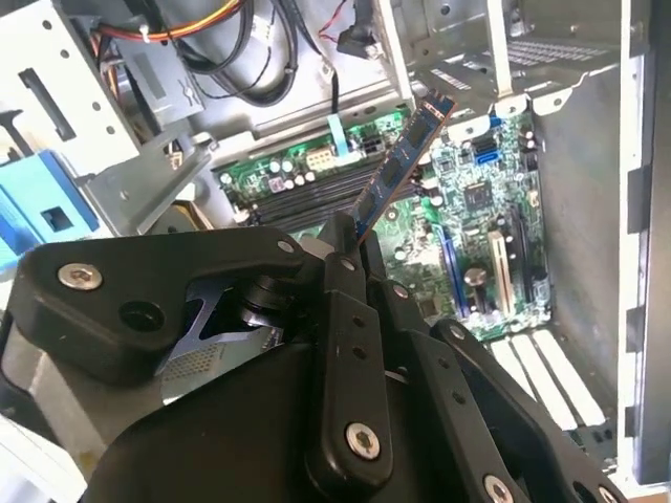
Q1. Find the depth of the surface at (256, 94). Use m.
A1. 0.315 m

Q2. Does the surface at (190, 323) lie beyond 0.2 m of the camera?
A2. No

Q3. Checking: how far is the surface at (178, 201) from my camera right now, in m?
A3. 0.341 m

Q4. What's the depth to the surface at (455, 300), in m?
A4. 0.384 m

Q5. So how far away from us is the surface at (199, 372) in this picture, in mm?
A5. 272 mm

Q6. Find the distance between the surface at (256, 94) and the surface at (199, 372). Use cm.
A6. 20.6 cm

